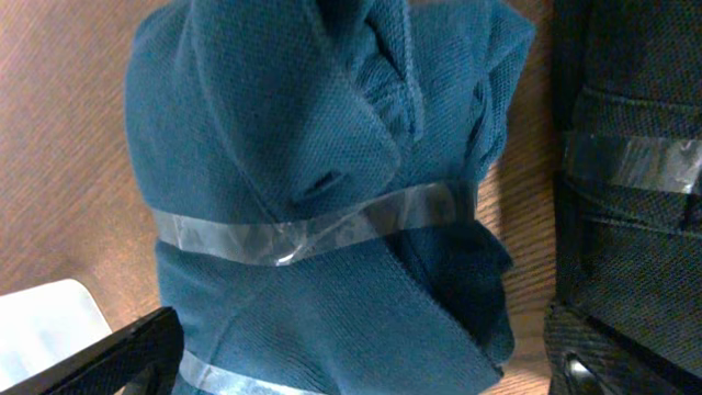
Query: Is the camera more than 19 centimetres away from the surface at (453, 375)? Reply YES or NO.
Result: NO
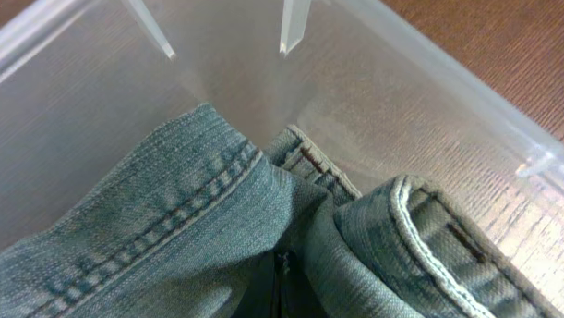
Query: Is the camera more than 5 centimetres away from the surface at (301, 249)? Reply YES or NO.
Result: YES
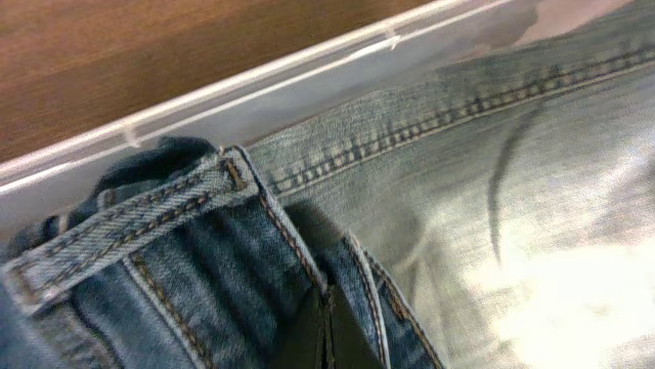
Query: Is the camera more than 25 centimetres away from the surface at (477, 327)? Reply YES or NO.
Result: NO
